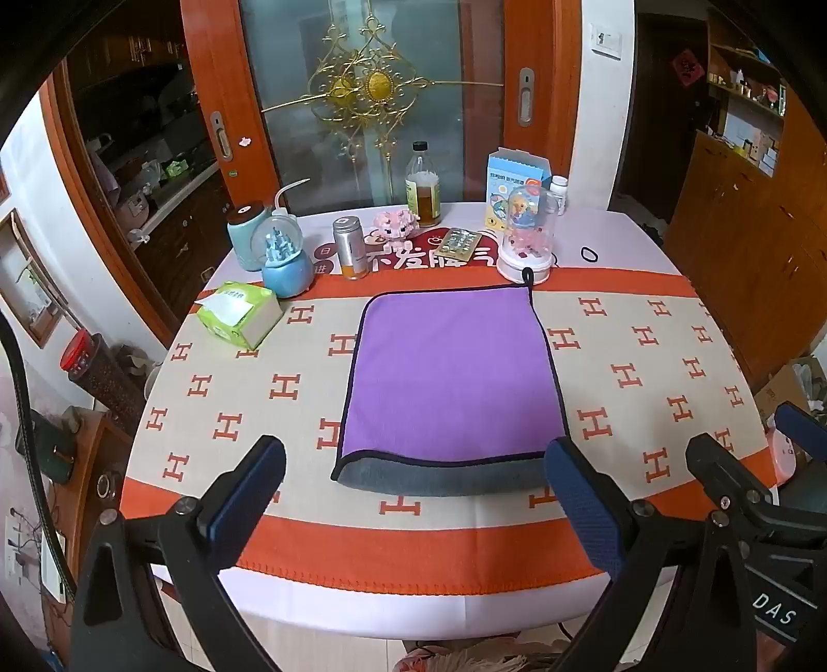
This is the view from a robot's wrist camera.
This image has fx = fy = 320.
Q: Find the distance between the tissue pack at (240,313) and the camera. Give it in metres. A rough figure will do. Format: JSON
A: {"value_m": 0.46}
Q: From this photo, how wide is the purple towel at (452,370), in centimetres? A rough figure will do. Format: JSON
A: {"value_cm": 29}
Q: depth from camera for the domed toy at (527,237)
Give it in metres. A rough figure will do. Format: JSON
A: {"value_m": 0.49}
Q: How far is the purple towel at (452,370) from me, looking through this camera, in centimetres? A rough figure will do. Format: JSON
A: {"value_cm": 44}
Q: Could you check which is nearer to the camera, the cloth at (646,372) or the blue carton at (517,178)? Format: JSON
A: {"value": "cloth"}
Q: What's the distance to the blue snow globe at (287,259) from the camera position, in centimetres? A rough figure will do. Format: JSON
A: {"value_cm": 52}
